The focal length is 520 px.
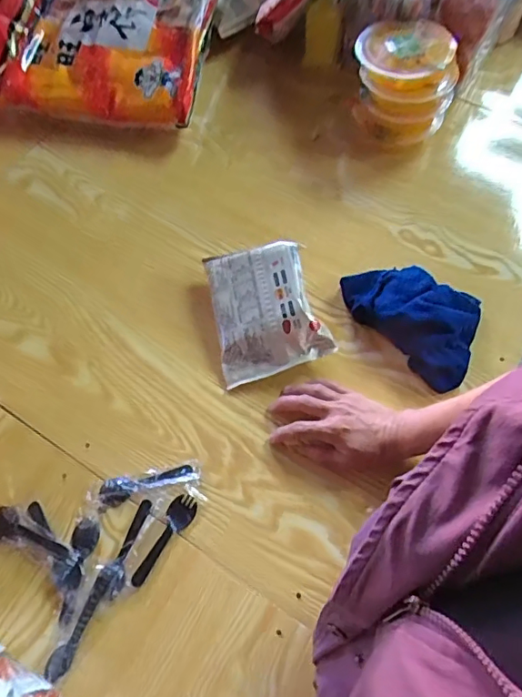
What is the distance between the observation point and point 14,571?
600 mm

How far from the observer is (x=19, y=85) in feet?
2.803

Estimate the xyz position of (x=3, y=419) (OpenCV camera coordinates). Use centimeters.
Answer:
(-32.8, 9.0, 66.8)

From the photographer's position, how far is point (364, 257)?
758 millimetres

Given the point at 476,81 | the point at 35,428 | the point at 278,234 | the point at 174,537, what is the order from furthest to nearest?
1. the point at 476,81
2. the point at 278,234
3. the point at 35,428
4. the point at 174,537

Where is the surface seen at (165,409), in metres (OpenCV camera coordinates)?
(-0.120, 0.078, 0.664)

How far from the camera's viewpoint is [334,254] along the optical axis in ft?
2.496

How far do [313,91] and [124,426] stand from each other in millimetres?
604

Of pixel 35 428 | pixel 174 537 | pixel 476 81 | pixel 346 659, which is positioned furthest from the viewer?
pixel 476 81

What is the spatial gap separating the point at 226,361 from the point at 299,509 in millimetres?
203

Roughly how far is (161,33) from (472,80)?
0.513 metres

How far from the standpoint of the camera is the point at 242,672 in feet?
1.786

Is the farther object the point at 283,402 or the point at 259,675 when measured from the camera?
the point at 283,402

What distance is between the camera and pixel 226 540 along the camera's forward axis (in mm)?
598

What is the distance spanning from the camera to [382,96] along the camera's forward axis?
78.0cm

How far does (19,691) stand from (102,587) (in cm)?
13.2

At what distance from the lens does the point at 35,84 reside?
853mm

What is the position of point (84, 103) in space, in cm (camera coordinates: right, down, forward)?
(-28.5, -39.4, 84.5)

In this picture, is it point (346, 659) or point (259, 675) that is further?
point (259, 675)

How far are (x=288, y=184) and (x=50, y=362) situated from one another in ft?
1.446

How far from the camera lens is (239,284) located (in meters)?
0.685

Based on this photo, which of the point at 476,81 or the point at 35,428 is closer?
the point at 35,428

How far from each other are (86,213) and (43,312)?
0.568 ft
